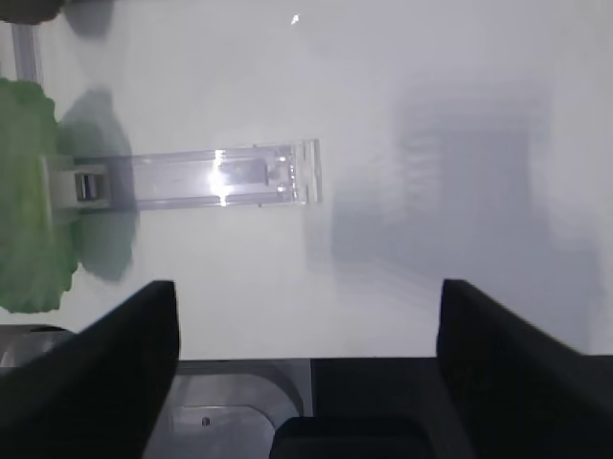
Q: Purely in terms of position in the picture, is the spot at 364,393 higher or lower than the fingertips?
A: In the picture, the spot at 364,393 appears lower than the fingertips.
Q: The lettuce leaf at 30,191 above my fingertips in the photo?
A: Yes.
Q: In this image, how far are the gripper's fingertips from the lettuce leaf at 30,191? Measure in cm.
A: About 18 centimetres straight-line.
